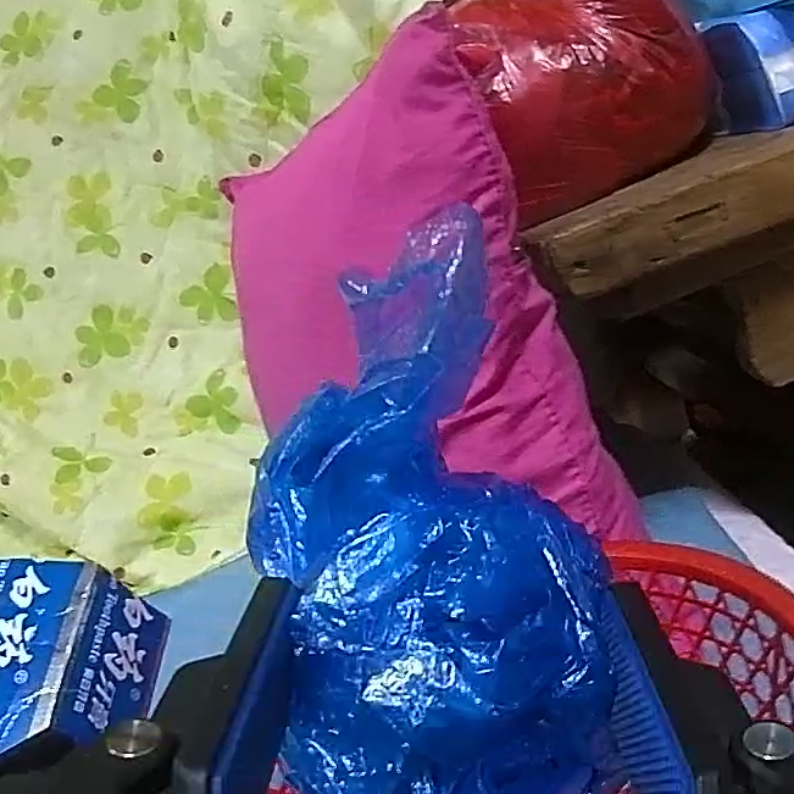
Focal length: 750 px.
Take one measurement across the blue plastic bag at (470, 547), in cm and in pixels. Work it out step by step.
Actual span ≈ 5.0 cm
Edges: (286, 578), (581, 530)
Span in the image = √((581 - 286)² + (578 - 530)²) = 299 px
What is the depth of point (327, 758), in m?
0.105
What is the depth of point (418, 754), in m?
0.100
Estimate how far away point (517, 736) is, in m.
0.102
